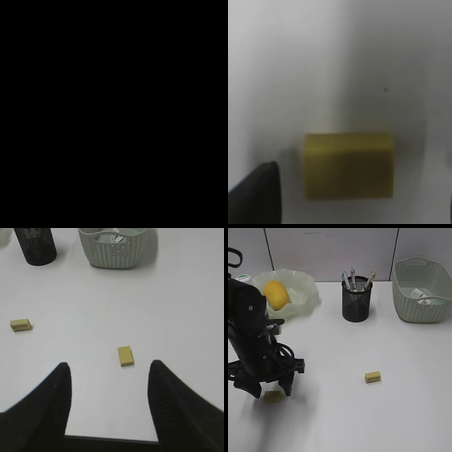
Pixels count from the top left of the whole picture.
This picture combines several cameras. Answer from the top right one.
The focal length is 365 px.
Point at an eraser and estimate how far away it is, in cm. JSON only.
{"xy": [348, 165], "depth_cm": 12.5}
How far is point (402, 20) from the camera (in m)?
0.119
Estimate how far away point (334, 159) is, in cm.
12.5
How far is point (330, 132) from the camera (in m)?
0.132
